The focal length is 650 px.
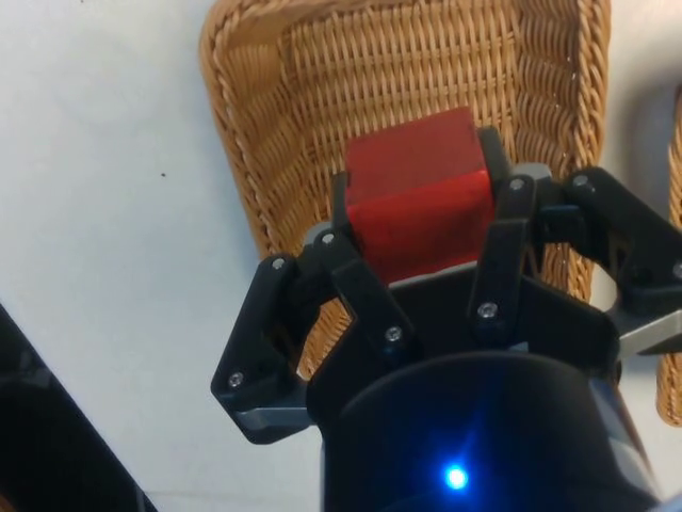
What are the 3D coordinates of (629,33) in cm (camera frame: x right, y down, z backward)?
(16.2, -13.3, -37.0)

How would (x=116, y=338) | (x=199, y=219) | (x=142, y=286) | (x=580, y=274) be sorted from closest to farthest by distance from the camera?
(x=580, y=274) < (x=199, y=219) < (x=142, y=286) < (x=116, y=338)

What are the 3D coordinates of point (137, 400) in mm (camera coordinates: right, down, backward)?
(-182, 118, -577)

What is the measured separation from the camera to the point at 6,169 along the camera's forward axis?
42.7 centimetres

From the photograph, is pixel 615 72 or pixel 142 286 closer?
pixel 615 72

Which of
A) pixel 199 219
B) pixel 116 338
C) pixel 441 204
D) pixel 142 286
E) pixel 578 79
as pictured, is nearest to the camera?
pixel 441 204

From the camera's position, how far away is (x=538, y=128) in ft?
1.235

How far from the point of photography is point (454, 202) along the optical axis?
0.602 feet

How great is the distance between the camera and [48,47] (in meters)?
0.376

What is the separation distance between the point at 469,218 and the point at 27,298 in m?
0.421

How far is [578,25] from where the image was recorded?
1.021 ft

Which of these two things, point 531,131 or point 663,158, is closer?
point 531,131

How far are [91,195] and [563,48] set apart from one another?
1.011 feet

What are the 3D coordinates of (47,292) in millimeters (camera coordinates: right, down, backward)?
(-225, 19, -496)

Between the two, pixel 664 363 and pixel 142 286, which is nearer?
pixel 664 363

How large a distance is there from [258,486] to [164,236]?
12.68 inches

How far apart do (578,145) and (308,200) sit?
6.62 inches

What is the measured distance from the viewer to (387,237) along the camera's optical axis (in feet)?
0.627

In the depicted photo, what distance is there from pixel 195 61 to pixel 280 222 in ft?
0.346

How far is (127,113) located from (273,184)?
10.5 cm

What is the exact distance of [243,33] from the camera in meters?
0.319

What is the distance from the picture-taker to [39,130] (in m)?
0.410

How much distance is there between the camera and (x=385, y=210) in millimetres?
186
